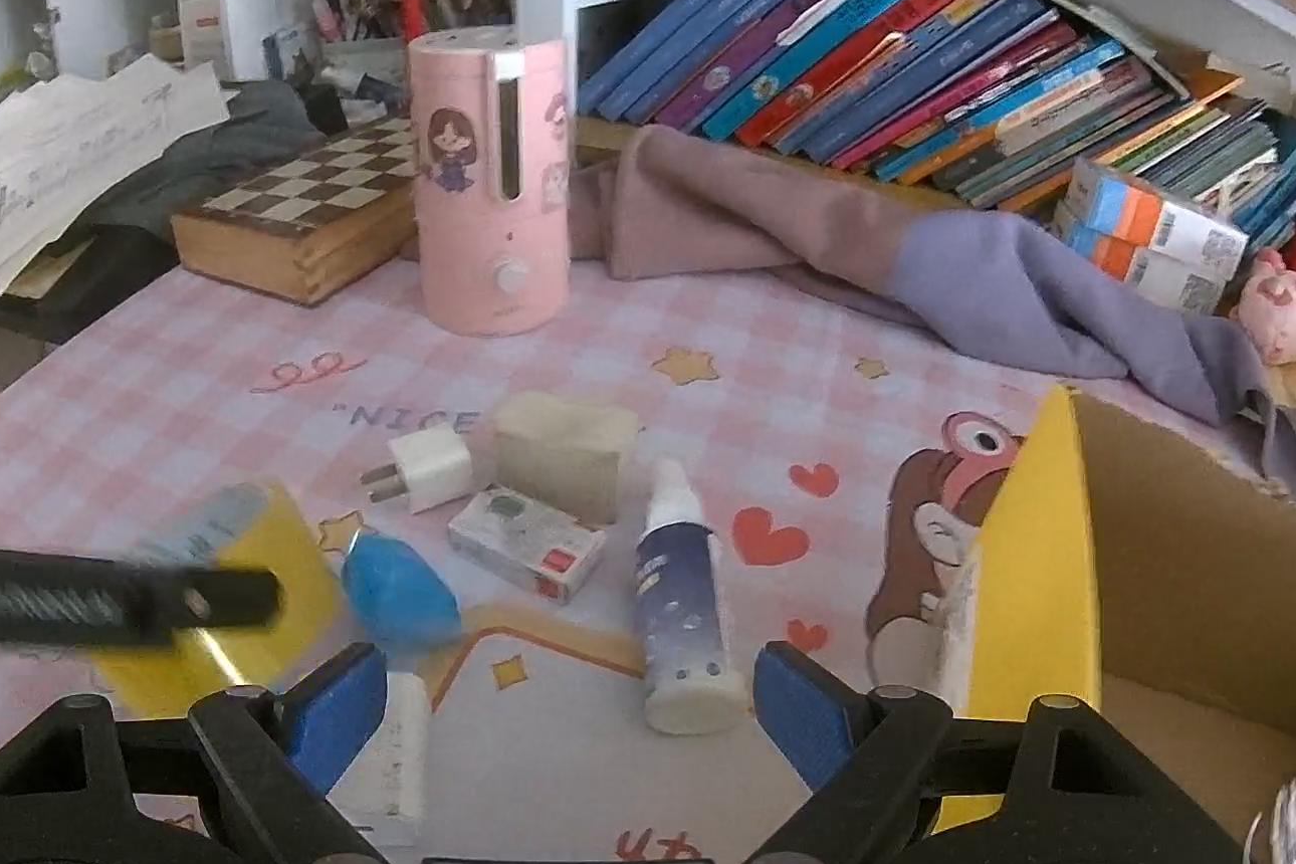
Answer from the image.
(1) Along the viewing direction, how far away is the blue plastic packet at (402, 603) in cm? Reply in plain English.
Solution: Roughly 25.0 cm.
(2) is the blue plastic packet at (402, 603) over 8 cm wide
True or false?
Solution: False.
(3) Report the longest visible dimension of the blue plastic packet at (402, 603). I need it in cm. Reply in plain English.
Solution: I'd say 4.8 cm.
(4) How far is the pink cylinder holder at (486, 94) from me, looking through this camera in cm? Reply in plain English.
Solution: Close to 32.7 cm.
